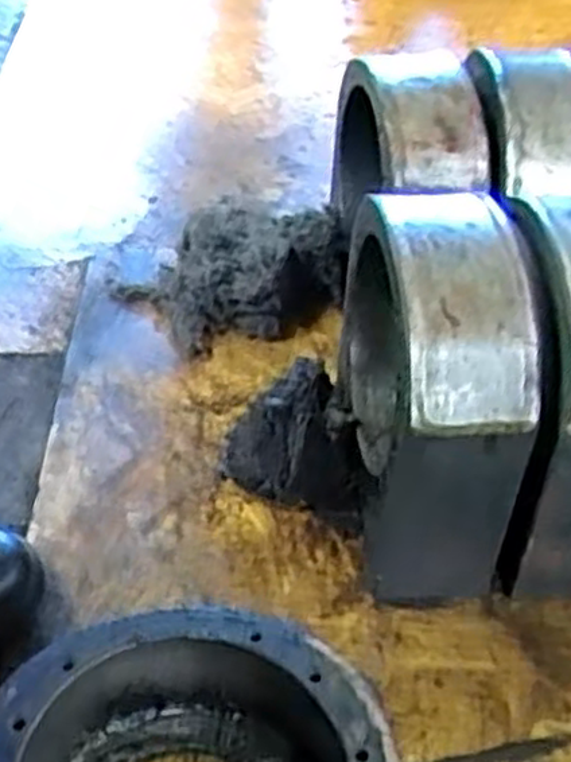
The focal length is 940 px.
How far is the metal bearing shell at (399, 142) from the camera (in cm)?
80.9
